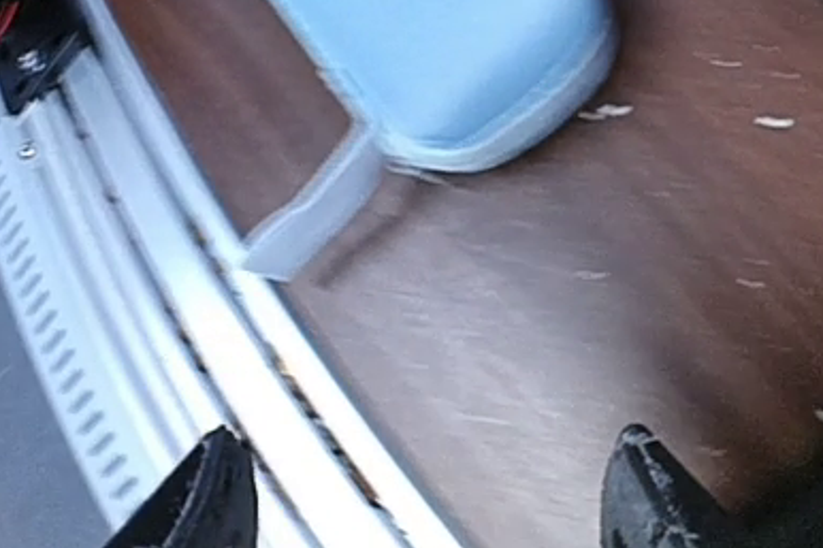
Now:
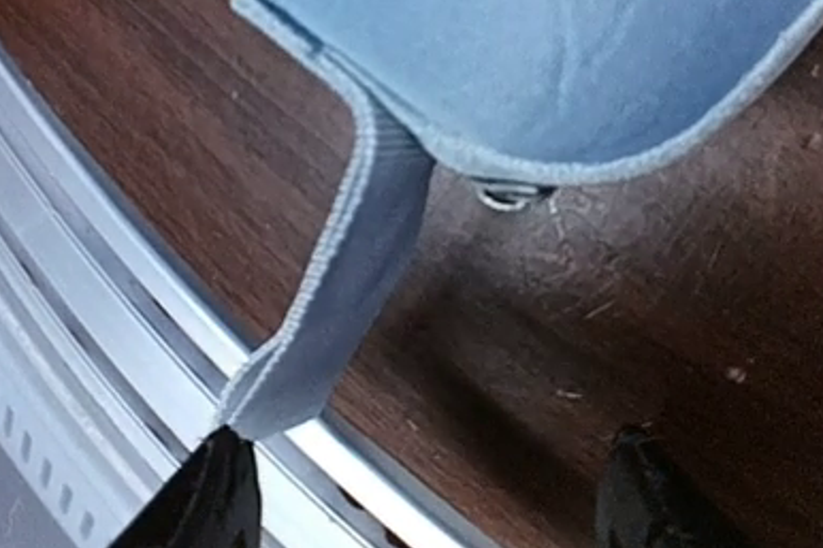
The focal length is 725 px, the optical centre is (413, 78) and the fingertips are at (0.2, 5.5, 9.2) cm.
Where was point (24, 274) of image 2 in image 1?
[107, 201]
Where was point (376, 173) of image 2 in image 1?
[365, 149]
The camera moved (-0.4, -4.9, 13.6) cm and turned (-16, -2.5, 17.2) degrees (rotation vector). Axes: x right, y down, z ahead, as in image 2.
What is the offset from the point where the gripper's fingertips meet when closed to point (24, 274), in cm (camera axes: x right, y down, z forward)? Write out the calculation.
Same point in image 1: (107, 201)
Lens distortion: noticeable, but triangulation still works here
Corrected for the turn = (107, 201) rotated by (16, 2.5, -17.2) degrees = (168, 77)
Shift in y = 77 - 274 = -197 px
Pixels from centre = 77 - 78 = -1 px
Depth = (focal length * move down - pixels from centre * move ahead) / shift = (725 * (-4.9) - (-1) * 13.6) / (-197) = (-3552.5 - (-13.6)) / (-197) = -3538.9 / (-197) = 18.0 cm
Right of the camera ≈ -11.0 cm
Down from the camera ≈ 5.5 cm
From the fingertips = (right, down, depth) - fingertips = (-11.0, 5.5, 18.0) - (0.2, 5.5, 9.2) = (-11.2, 0.0, 8.8) cm
Is that point where the fingertips would close? no
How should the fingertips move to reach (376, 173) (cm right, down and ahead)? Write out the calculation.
Same point in image 1: (365, 149)
Lens distortion: small
Corrected for the turn = (365, 149) rotated by (16, 2.5, -17.2) degrees = (389, -46)
Shift in y = -46 - 173 = -219 px
Pixels from centre = -46 - 78 = -124 px
Depth = (focal length * move down - pixels from centre * move ahead) / shift = (725 * (-4.9) - (-124) * 13.6) / (-219) = (-3552.5 - (-1686.4)) / (-219) = -1866.1 / (-219) = 8.5 cm
Right of the camera = (x - centre x) * depth / focal length = (376 - 413) * 8.5 / 725 = -0.4 cm
Down from the camera = (y - centre y) * depth / focal length = (173 - 78) * 8.5 / 725 = 1.1 cm
From the fingertips = (right, down, depth) - fingertips = (-0.4, 1.1, 8.5) - (0.2, 5.5, 9.2) = (-0.6, -4.4, -0.7) cm
Is that point where the fingertips would close? no
